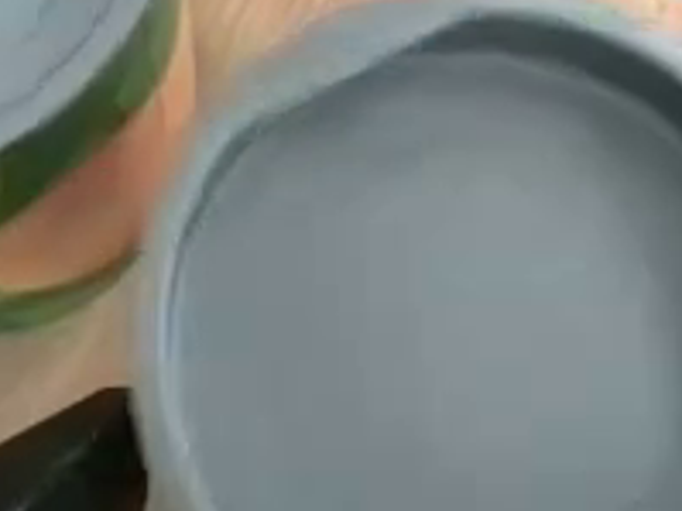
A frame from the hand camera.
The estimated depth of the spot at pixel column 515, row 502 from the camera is 94 mm.
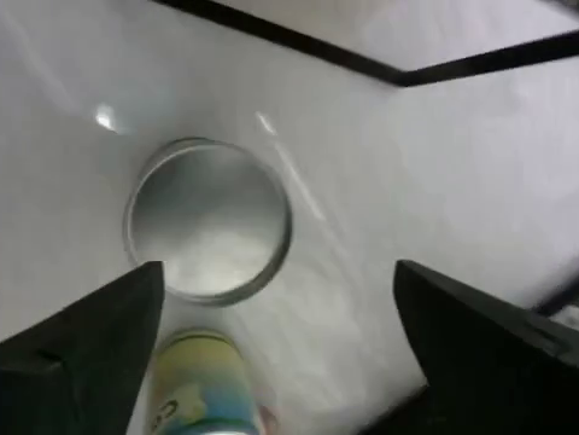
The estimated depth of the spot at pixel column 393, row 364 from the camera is 320 mm.
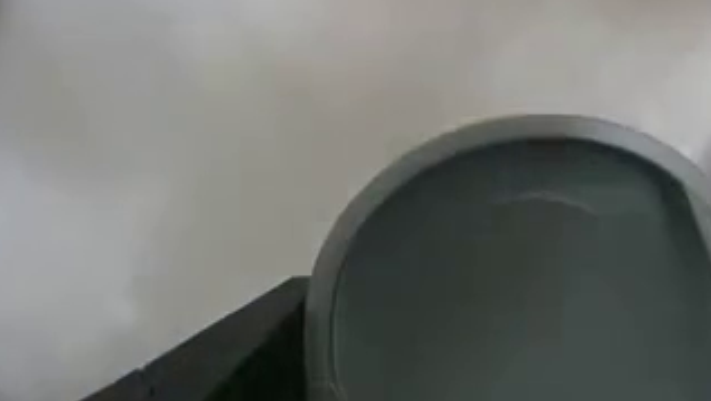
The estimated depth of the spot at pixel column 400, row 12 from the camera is 299 mm.
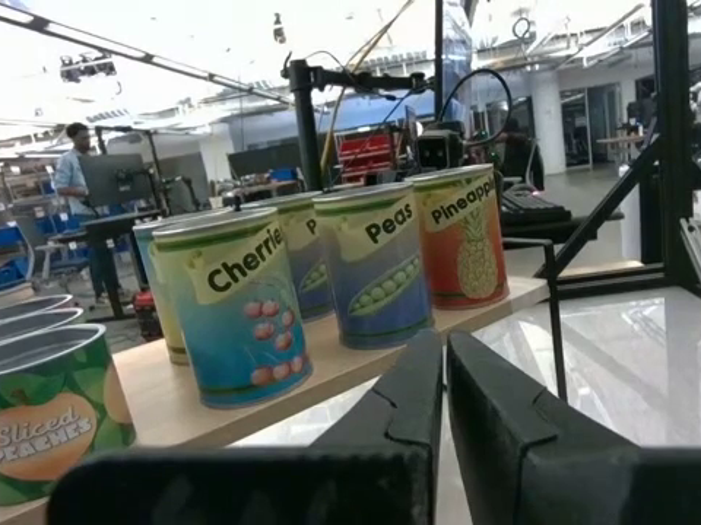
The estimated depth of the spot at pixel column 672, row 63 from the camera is 614 mm.
